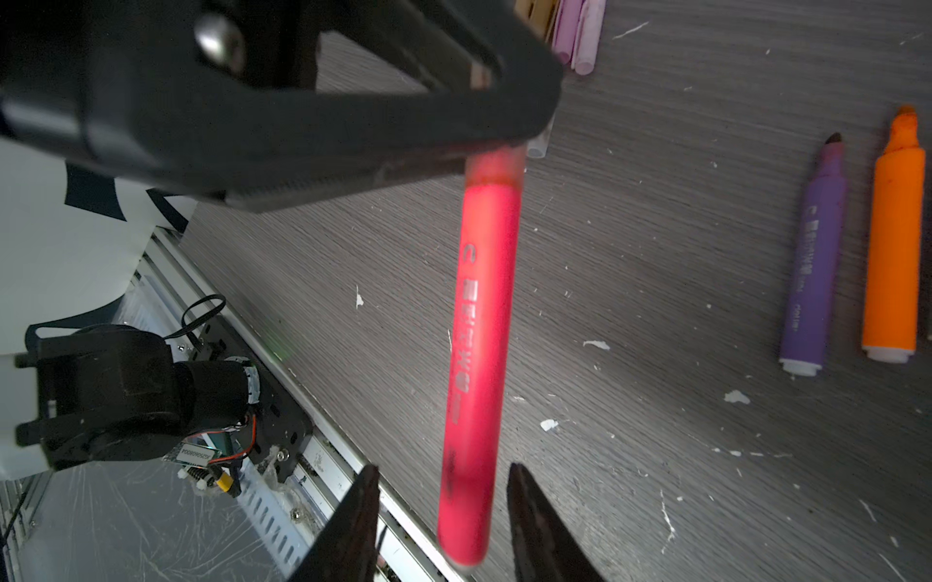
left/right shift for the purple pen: right 19.9 cm
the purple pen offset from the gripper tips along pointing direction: 10.8 cm
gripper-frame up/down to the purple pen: up 5.1 cm
